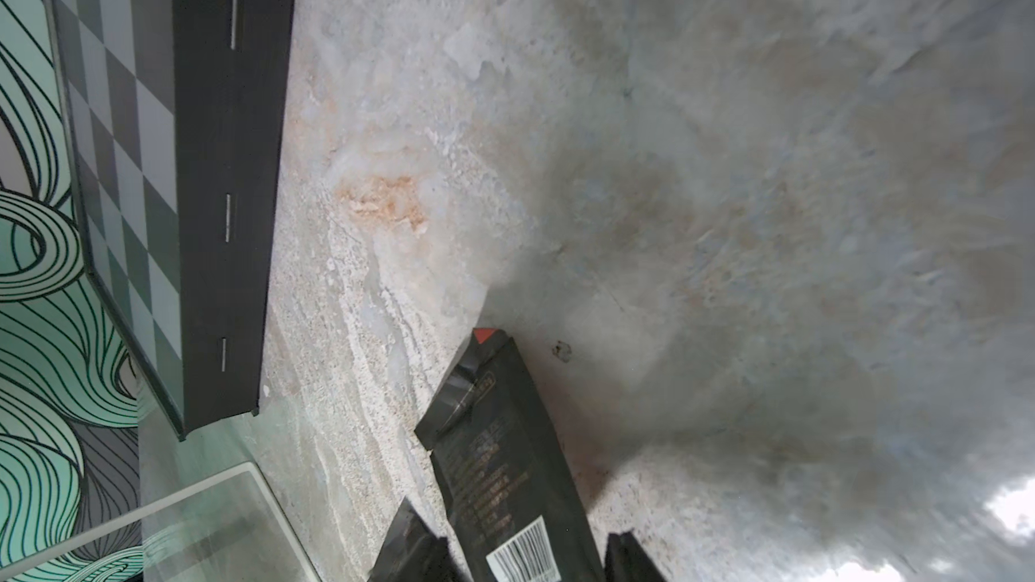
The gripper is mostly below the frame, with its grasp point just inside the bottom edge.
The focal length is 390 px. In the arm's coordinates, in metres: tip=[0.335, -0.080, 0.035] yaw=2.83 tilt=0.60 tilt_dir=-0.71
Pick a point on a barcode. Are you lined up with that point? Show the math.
Barcode: at (524, 562)
Spot straight below the gripper: (539, 531)
Gap right in the image ≈ -0.004 m
Gap up in the image ≈ -0.011 m
Image right, in the arm's axes = (cos(yaw), sin(yaw)) = (cos(2.83), sin(2.83)) = (-0.952, 0.307)
Image up, in the arm's axes = (-sin(yaw), cos(yaw)) = (-0.307, -0.952)
Move = gap right × image right + gap up × image up = -0.004 × (-0.952, 0.307) + (-0.011) × (-0.307, -0.952) = (0.007, 0.009) m
Goal = tip + move = (0.335, -0.080) + (0.007, 0.009) = (0.342, -0.071) m
Distance to move = √(0.007² + 0.009²) = 0.011 m
Lined up (within 0.02 m)? 0.011 < 0.02, so yes
